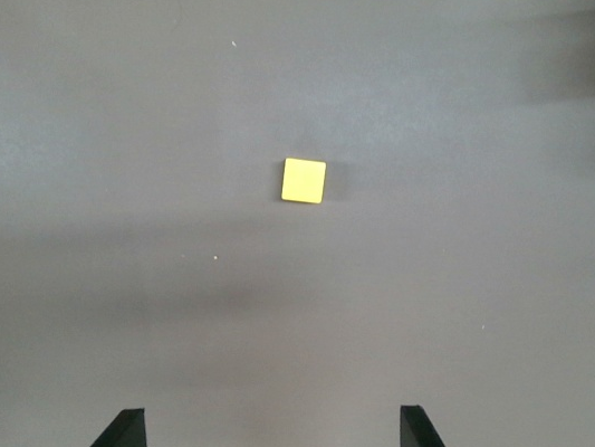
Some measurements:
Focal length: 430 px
### Estimate the distance between the fingertips and the block at (304,180). (Unit: m) Roughly is fine.
Estimated at 0.40 m.

